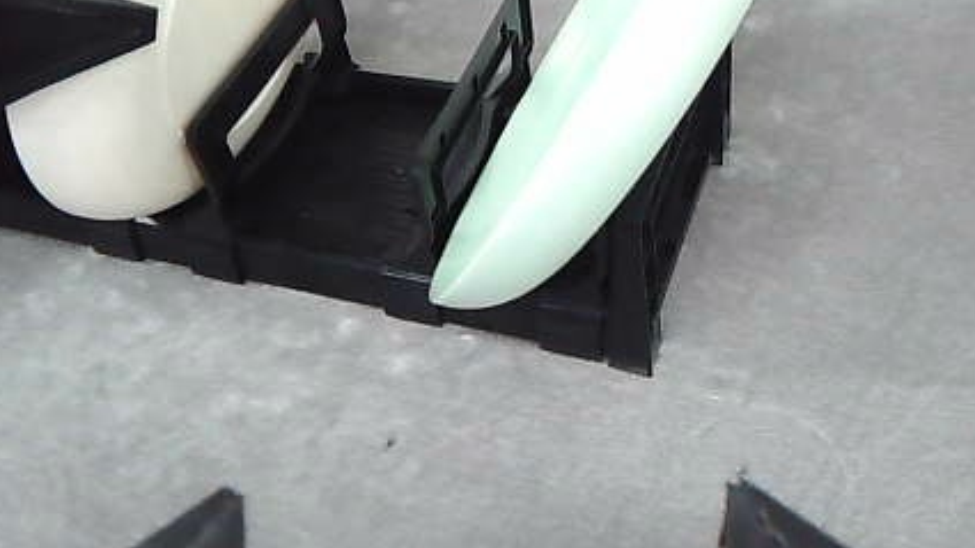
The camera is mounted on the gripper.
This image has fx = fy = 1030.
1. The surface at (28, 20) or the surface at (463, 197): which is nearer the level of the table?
It's the surface at (463, 197).
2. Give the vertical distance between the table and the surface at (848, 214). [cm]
Its height is 0.0 centimeters.
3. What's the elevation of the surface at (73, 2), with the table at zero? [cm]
Its height is 14.8 centimeters.
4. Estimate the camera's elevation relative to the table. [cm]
It's 30.3 centimeters up.
